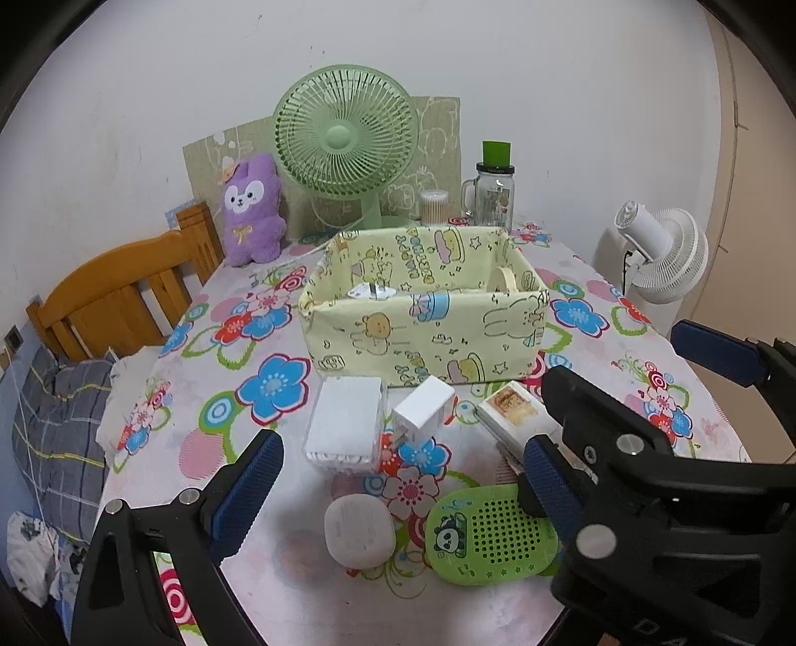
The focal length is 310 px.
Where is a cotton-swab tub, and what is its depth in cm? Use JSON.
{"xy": [434, 205], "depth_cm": 55.3}
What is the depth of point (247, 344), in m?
0.352
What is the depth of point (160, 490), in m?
0.199
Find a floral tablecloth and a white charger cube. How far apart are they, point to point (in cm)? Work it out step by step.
Floral tablecloth: pixel (279, 557), depth ~ 16.9 cm
White charger cube: pixel (423, 410), depth ~ 21.8 cm
Offset in the image plane ~ 14.7 cm
Depth offset = 21.8 - 16.9 = 4.9 cm
Distance = sqrt(offset in the image plane**2 + depth offset**2) = sqrt(14.7**2 + 4.9**2) = 15.5 cm
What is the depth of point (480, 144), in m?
0.544
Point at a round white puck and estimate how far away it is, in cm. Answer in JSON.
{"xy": [359, 530], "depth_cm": 17.0}
